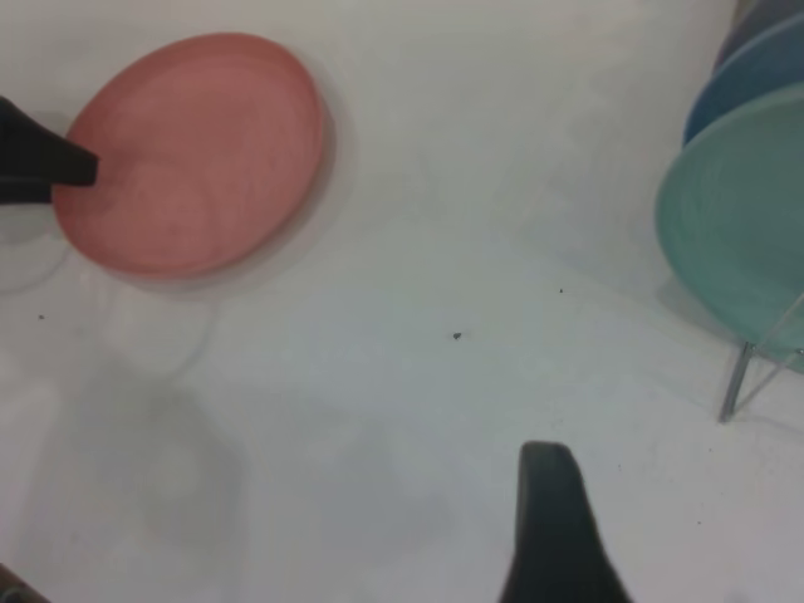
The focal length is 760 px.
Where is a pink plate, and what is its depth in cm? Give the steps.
Pixel: (205, 135)
Opposite edges: (91, 258), (292, 56)
Span in pixels = √((292 − 91)² + (258 − 56)²) = 285 px
Physical span ≈ 20.3 cm
Depth = focal length × physical span / span in pixels = 760 × 20.3 / 285 = 54.1 cm
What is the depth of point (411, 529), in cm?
40.9
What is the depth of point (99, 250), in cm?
53.5
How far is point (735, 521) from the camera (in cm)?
37.3
